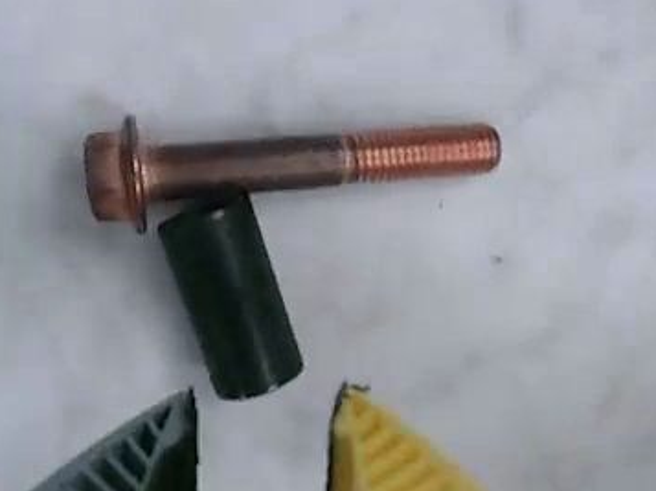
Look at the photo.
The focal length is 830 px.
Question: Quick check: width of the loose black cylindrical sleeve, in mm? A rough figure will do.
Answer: Maybe 17 millimetres.

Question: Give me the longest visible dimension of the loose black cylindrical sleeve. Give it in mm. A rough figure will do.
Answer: Somewhere around 38 millimetres.

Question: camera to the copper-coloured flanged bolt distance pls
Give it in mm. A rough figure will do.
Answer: Maybe 148 millimetres.

